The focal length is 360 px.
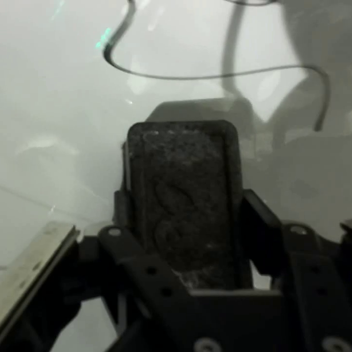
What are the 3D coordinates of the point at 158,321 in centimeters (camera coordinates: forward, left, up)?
(7.7, 0.4, -3.1)

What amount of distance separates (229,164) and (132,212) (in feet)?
0.17

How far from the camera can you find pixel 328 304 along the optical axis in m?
0.09

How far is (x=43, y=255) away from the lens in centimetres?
10.3

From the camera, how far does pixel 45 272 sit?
0.316 ft

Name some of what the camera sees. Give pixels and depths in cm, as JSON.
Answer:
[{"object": "dark rectangular block", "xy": [183, 146], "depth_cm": 16.8}]

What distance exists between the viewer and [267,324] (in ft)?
0.30

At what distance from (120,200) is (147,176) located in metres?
0.02

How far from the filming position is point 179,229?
159 millimetres

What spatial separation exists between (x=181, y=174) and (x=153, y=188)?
0.01m

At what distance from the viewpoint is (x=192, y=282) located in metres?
0.15

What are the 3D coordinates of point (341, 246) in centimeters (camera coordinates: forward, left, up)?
(12.9, -5.4, -2.4)

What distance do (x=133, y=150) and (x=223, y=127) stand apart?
44 mm

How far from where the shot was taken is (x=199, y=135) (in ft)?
0.56

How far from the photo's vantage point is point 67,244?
0.361 ft

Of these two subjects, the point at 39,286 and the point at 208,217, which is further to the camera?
the point at 208,217

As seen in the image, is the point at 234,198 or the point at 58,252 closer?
the point at 58,252

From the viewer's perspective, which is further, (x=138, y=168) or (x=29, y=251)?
(x=138, y=168)
